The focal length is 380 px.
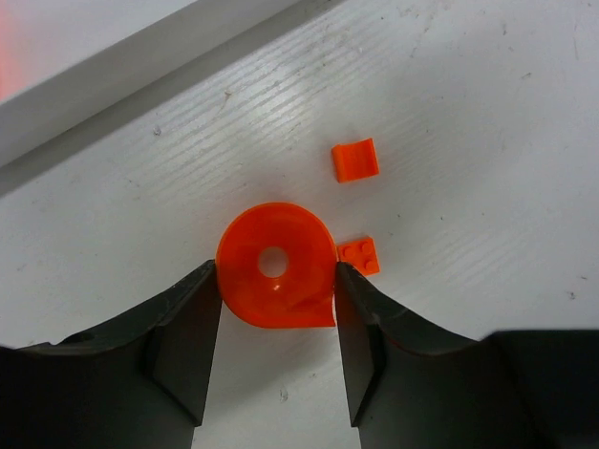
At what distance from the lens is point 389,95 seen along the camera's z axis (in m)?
0.17

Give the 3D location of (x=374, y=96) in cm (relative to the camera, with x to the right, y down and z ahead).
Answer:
(3.4, -5.7, 16.7)

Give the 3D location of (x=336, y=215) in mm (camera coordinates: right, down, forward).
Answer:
(16, -4, 165)

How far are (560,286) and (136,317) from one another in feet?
0.64

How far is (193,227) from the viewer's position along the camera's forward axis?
6.12 inches

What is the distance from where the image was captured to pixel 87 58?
0.11 m

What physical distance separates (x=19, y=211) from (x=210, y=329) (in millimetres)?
92

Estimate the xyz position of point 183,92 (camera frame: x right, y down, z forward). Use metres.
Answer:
(-0.048, -0.055, 0.154)

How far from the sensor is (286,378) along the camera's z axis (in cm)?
16.3

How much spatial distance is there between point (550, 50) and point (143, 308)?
0.21m

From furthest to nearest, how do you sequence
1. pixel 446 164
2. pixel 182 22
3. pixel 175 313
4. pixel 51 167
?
pixel 446 164 > pixel 51 167 > pixel 182 22 > pixel 175 313

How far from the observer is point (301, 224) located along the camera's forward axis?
14.8 cm

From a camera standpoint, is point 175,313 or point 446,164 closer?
point 175,313

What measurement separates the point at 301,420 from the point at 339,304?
70 mm

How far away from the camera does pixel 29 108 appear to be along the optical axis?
11.8 cm

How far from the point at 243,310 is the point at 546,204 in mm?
155

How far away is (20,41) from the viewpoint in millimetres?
141

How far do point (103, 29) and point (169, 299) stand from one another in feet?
0.38

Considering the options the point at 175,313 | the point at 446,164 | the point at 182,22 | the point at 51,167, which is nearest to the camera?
the point at 175,313

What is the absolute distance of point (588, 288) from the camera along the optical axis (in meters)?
0.19

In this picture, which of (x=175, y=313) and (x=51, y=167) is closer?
(x=175, y=313)

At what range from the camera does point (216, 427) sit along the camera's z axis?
0.520 ft

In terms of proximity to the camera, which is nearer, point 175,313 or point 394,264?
point 175,313
